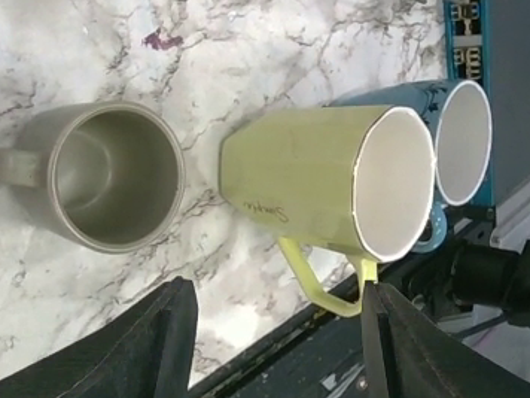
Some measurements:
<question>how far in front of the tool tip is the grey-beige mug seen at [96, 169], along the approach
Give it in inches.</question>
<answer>4.9 in</answer>
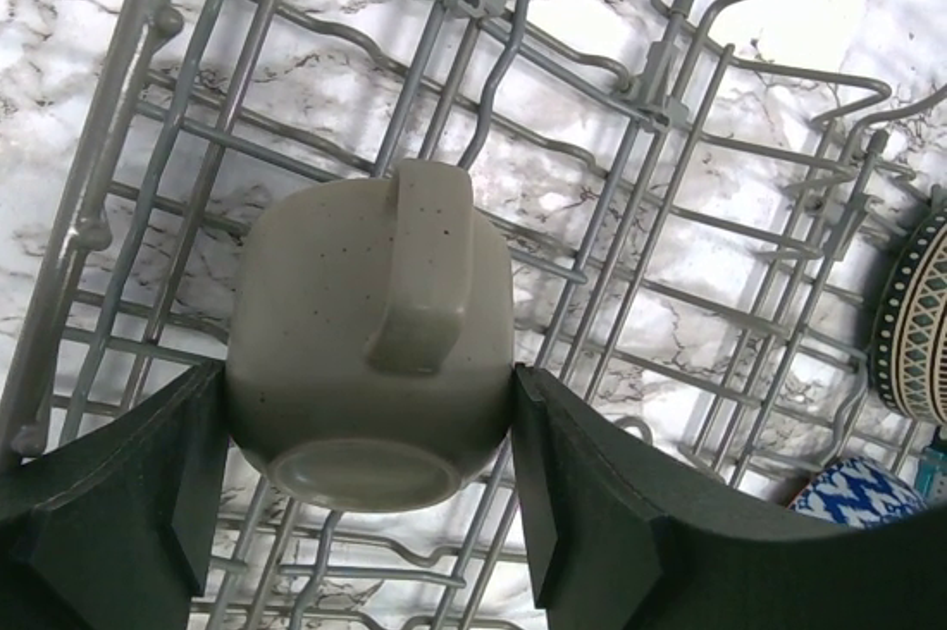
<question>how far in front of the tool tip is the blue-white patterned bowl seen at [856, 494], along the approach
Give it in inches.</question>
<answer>1.8 in</answer>
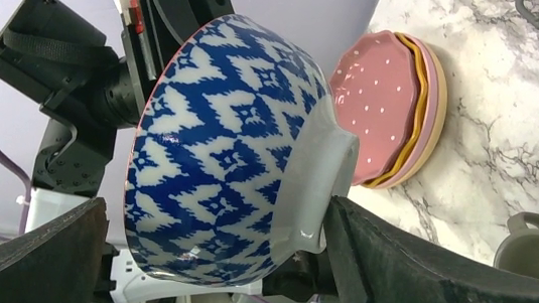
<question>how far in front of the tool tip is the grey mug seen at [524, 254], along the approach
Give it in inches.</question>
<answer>2.1 in</answer>
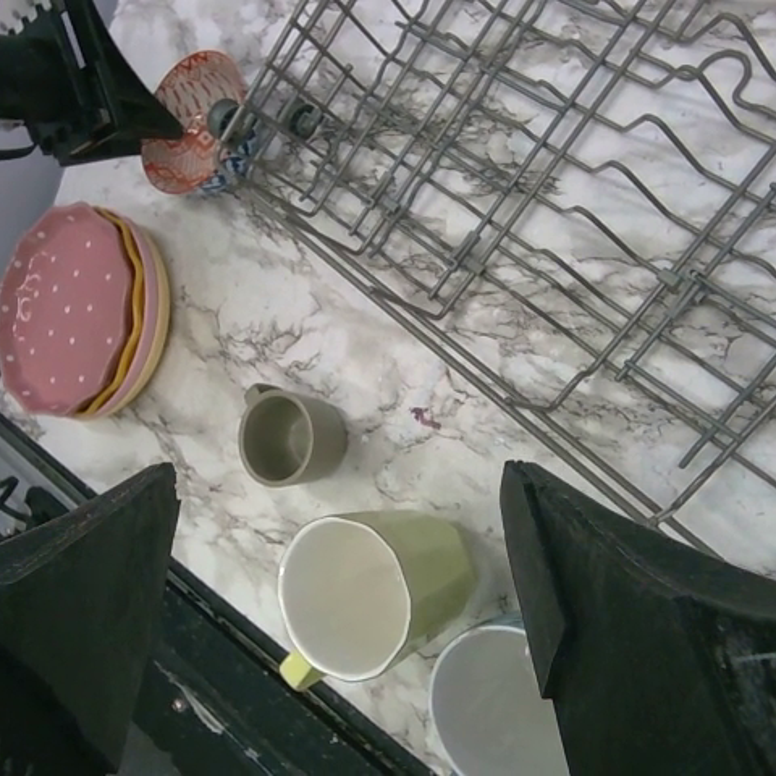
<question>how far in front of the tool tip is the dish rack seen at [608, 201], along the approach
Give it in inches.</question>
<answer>10.1 in</answer>
